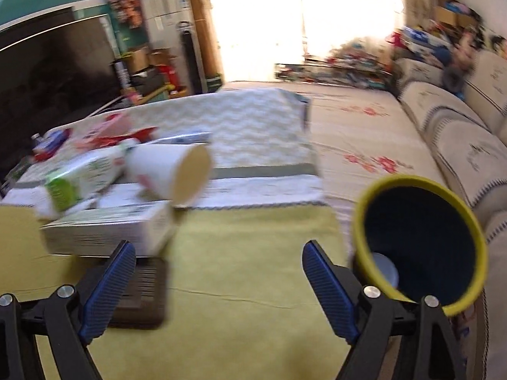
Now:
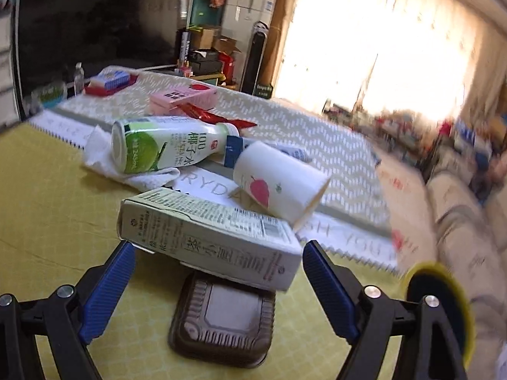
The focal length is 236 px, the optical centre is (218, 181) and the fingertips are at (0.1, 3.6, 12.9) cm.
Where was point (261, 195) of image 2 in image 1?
[147, 186]
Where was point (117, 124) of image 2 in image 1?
[45, 180]
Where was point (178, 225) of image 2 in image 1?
[69, 231]
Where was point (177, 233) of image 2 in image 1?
[70, 236]
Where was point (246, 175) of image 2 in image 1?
[135, 176]
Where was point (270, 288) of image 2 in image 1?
[140, 255]
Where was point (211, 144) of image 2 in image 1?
[115, 162]
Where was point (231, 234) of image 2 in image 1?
[96, 224]
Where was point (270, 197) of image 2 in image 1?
[151, 185]
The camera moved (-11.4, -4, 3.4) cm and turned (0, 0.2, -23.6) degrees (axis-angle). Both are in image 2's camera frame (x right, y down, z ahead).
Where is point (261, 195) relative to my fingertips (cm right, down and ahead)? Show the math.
In image 1: (147, 186)
Lens distortion: small
With the camera's turn undone = (147, 186) rotated by (0, -0.2, 23.6) degrees = (150, 157)
Shift in x = 150 - 261 = -111 px
Pixels from centre = 150 - 218 = -68 px
Depth = (focal length * move right - pixels from centre * move ahead) / shift = (236 * (-11.4) - (-68) * 3.4) / (-111) = (-2690.4 - (-231.2)) / (-111) = -2459.2 / (-111) = 22.2 cm
Right of the camera = (x - centre x) * depth / focal length = (261 - 218) * 22.2 / 236 = 4.0 cm
Down from the camera = (y - centre y) * depth / focal length = (195 - 181) * 22.2 / 236 = 1.3 cm
Offset = (right, down, depth) - fingertips = (4.0, 1.3, 22.2) - (0.1, 3.6, 12.9) = (3.9, -2.3, 9.3) cm
Between the fingers? no
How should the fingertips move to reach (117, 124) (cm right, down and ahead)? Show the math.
In image 1: (45, 180)
Lens distortion: too large to triangulate
Depth by eye ≈ 21.9 cm
Right of the camera ≈ -10.3 cm
Down from the camera ≈ -5.8 cm
Offset = (right, down, depth) - fingertips = (-10.3, -5.8, 21.9) - (0.1, 3.6, 12.9) = (-10.4, -9.4, 9.0) cm
Between the fingers? no
